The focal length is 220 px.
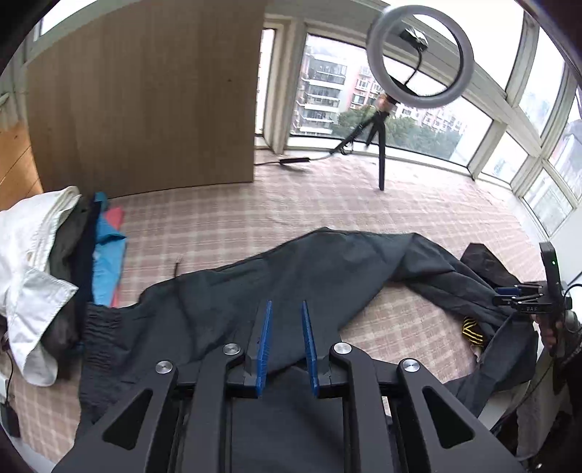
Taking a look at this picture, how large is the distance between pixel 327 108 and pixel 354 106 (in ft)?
0.26

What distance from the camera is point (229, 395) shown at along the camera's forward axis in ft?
0.20

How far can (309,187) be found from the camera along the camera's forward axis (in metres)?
0.45

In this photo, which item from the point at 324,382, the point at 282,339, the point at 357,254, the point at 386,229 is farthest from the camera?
the point at 386,229

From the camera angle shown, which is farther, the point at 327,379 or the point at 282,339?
the point at 282,339

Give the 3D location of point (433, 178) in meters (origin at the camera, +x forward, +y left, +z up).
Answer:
(0.604, -0.484, 0.225)

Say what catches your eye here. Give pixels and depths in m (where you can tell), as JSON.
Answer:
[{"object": "tripod", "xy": [418, 62]}, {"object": "wooden board", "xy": [145, 95], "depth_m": 0.244}]

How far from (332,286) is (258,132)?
434 mm

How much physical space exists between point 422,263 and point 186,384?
1.208 ft

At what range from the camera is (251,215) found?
1.252 feet

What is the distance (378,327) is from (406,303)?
0.246 feet

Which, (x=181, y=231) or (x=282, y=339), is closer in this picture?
(x=282, y=339)

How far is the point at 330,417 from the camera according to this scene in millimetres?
194

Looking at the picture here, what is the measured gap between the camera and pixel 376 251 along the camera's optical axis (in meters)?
0.33

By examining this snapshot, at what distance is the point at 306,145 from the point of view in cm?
54.5

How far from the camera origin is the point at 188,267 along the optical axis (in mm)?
299

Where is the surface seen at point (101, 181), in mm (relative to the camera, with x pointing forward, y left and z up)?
(315, 370, 130)

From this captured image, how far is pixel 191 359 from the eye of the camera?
0.710 feet
